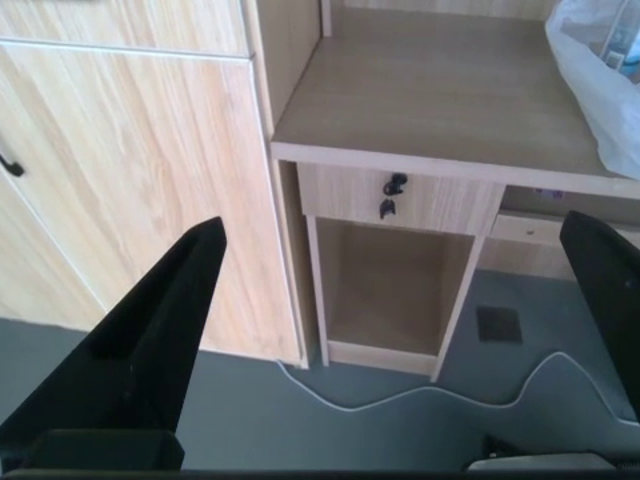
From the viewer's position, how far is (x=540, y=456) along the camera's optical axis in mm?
862

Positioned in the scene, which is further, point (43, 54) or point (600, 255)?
point (43, 54)

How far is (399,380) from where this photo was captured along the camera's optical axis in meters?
0.988

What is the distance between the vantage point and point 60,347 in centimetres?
105.5

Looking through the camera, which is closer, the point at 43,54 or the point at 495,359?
the point at 43,54

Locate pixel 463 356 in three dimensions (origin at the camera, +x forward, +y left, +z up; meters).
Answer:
(1.013, -0.335, -0.275)

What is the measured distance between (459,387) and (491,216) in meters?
0.536

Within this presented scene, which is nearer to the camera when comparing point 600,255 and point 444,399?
point 600,255

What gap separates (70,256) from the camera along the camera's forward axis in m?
0.808

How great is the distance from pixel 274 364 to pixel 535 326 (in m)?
0.640

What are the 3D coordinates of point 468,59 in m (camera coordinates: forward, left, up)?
(0.676, -0.231, 0.281)

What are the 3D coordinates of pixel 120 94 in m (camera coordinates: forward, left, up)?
(0.538, 0.235, 0.172)

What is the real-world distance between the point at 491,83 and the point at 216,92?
391 mm

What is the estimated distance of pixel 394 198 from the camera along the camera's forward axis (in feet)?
1.937

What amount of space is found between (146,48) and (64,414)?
0.499 meters

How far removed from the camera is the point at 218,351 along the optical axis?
0.974 meters

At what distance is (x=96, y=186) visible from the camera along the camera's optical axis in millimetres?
659

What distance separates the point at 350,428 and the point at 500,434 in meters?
0.322

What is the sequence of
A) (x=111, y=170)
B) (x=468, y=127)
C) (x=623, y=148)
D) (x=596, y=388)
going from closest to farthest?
(x=623, y=148) → (x=468, y=127) → (x=111, y=170) → (x=596, y=388)

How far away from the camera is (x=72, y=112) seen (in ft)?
1.874

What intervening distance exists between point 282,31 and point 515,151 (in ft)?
1.050

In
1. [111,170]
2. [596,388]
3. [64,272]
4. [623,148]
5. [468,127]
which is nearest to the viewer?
[623,148]

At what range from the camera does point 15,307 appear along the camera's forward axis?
100.3 centimetres
